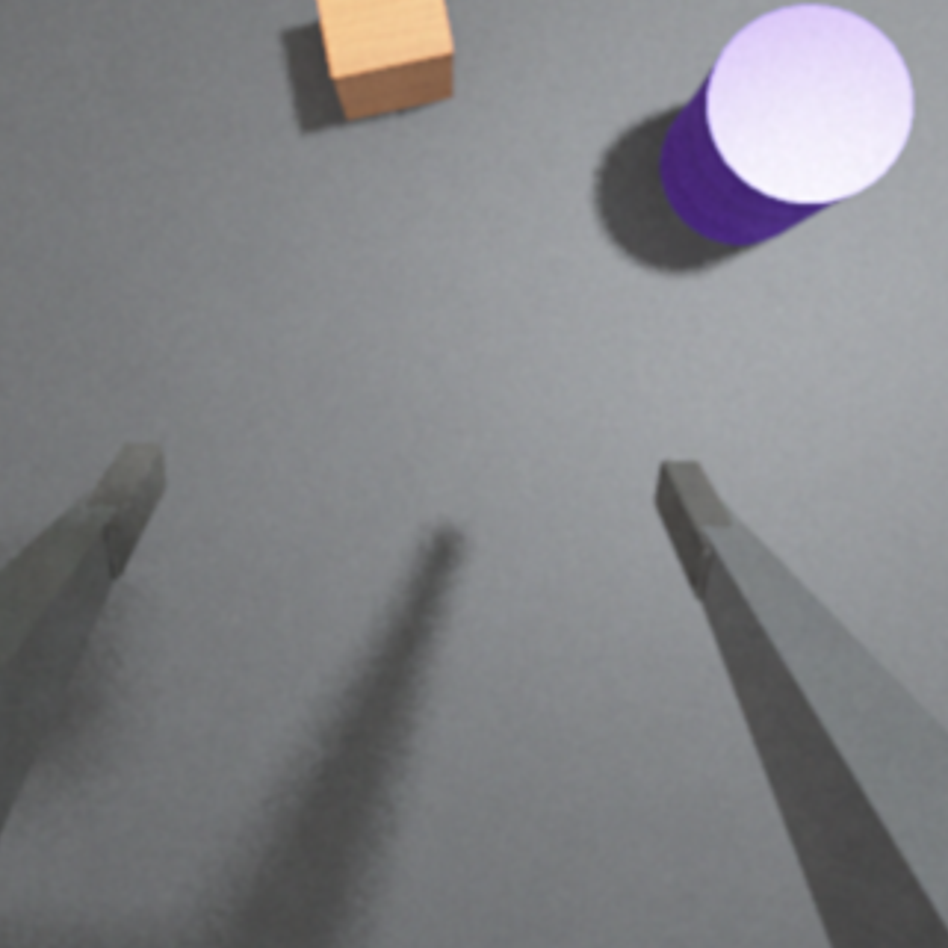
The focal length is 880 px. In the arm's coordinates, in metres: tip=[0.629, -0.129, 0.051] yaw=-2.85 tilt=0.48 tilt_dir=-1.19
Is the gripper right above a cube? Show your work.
Cube: at (385, 28)
Spot straight below the gripper: (426, 456)
Offset right in the image ≈ -0.011 m
Offset up in the image ≈ 0.087 m
Image right, in the arm's axes = (cos(yaw), sin(yaw)) = (cos(-2.85), sin(-2.85)) = (-0.958, -0.287)
Image up, in the arm's axes = (-sin(yaw), cos(yaw)) = (0.287, -0.958)
Move = offset right × image right + offset up × image up = -0.011 × (-0.958, -0.287) + 0.087 × (0.287, -0.958) = (0.036, -0.080) m
Target = tip + move = (0.629, -0.129) + (0.036, -0.080) = (0.665, -0.209) m
Distance to move = √(0.036² + (-0.080)²) = 0.088 m
Lined up (within 0.02 m)? 0.088 ≥ 0.02, so no
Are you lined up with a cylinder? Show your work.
Cylinder: at (787, 125)
Spot straight below the gripper: (426, 456)
Offset right in the image ≈ 0.064 m
Offset up in the image ≈ 0.063 m
Image right, in the arm's axes = (cos(yaw), sin(yaw)) = (cos(-2.85), sin(-2.85)) = (-0.958, -0.287)
Image up, in the arm's axes = (-sin(yaw), cos(yaw)) = (0.287, -0.958)
Move = offset right × image right + offset up × image up = 0.064 × (-0.958, -0.287) + 0.063 × (0.287, -0.958) = (-0.043, -0.079) m
Target = tip + move = (0.629, -0.129) + (-0.043, -0.079) = (0.586, -0.208) m
Distance to move = √((-0.043)² + (-0.079)²) = 0.090 m
Lined up (within 0.02 m)? 0.090 ≥ 0.02, so no
